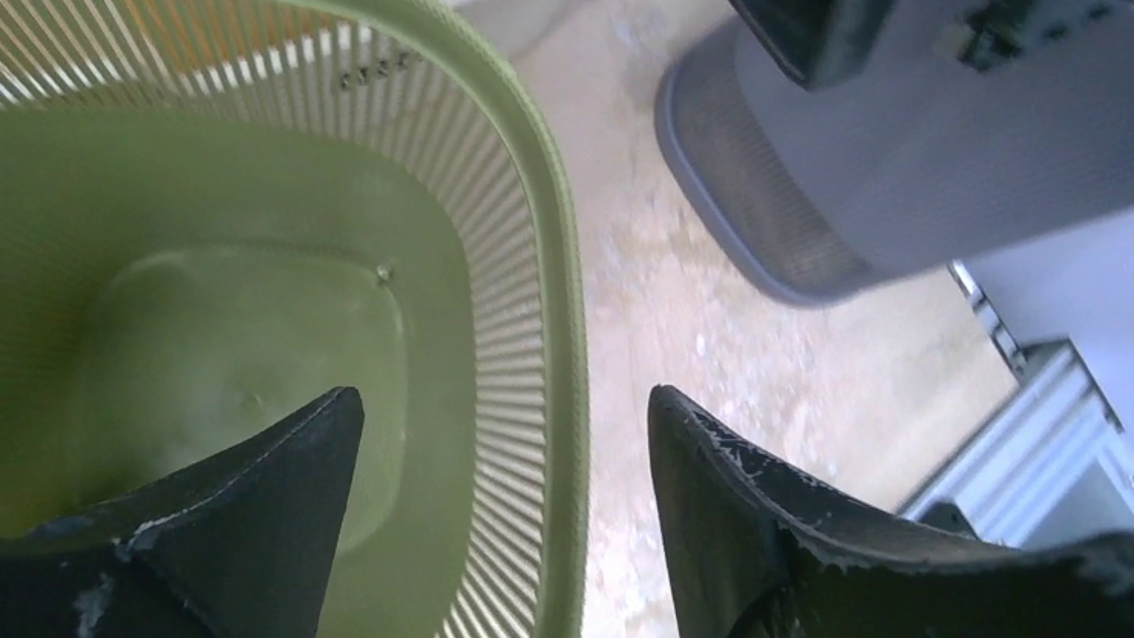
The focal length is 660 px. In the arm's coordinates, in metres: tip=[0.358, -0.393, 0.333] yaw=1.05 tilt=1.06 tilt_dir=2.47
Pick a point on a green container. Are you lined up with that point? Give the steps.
Green container: at (176, 244)
Spot straight below the gripper: (403, 411)
Error right in the image ≈ -0.145 m
Error up in the image ≈ 0.100 m
Image right, in the arm's axes = (cos(yaw), sin(yaw)) = (cos(1.05), sin(1.05)) = (0.498, 0.867)
Image up, in the arm's axes = (-sin(yaw), cos(yaw)) = (-0.867, 0.498)
Move = error right × image right + error up × image up = -0.145 × (0.498, 0.867) + 0.100 × (-0.867, 0.498) = (-0.159, -0.076) m
New position = tip + move = (0.358, -0.393) + (-0.159, -0.076) = (0.199, -0.469) m
Length of the move = √((-0.159)² + (-0.076)²) = 0.176 m
Lined up (within 0.02 m)? 0.176 ≥ 0.02, so no
